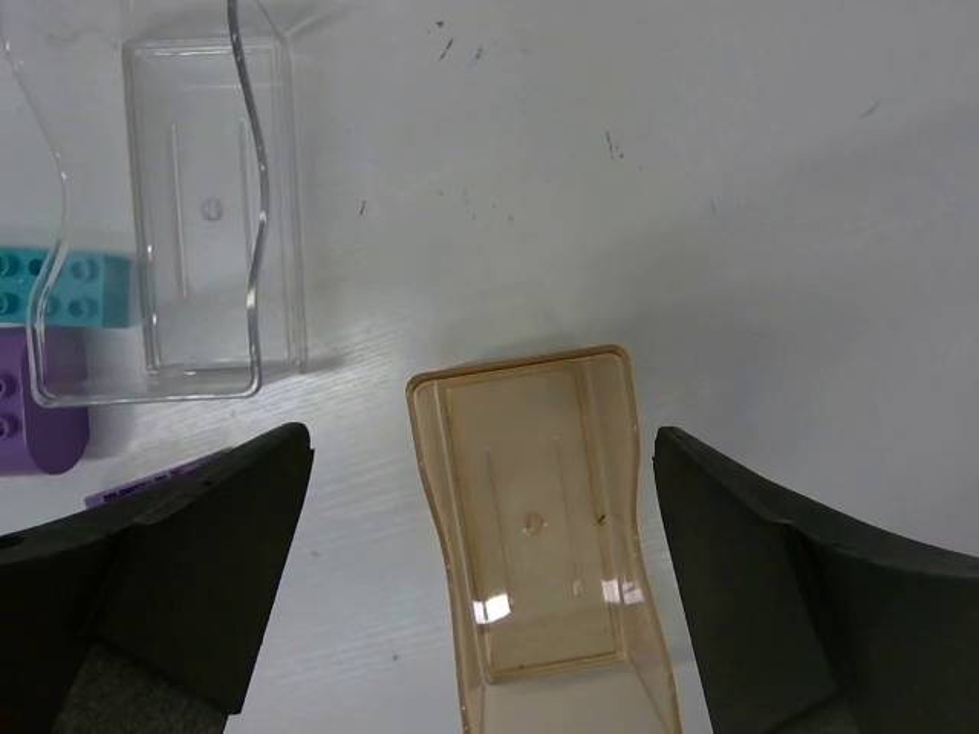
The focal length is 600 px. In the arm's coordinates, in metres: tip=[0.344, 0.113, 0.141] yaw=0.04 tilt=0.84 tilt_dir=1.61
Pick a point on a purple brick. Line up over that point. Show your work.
Purple brick: pixel (42, 439)
Spot straight below the gripper: (493, 396)
Error right in the picture ≈ -0.180 m
Error up in the picture ≈ -0.014 m
Picture right, in the arm's axes = (cos(yaw), sin(yaw)) = (cos(0.04), sin(0.04)) = (0.999, 0.040)
Picture up, in the arm's axes = (-sin(yaw), cos(yaw)) = (-0.040, 0.999)
Move = error right * picture right + error up * picture up = -0.180 * (0.999, 0.040) + (-0.014) * (-0.040, 0.999) = (-0.179, -0.021) m
Target = tip + move = (0.344, 0.113) + (-0.179, -0.021) = (0.165, 0.092) m
Length of the move = sqrt((-0.179)^2 + (-0.021)^2) = 0.180 m
Lined up already (within 0.02 m)? 0.180 >= 0.02, so no
